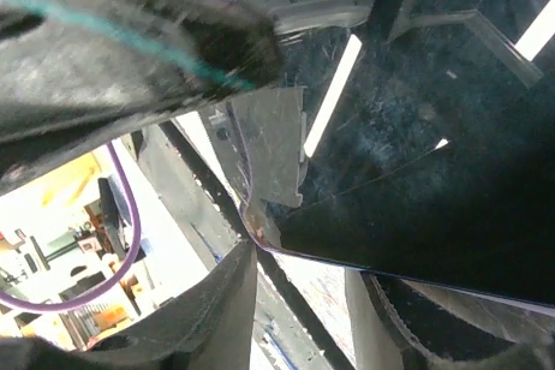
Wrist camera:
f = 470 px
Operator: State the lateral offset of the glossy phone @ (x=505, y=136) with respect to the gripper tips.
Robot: right by 3.6 centimeters
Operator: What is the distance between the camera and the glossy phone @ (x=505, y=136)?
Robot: 8.3 centimeters
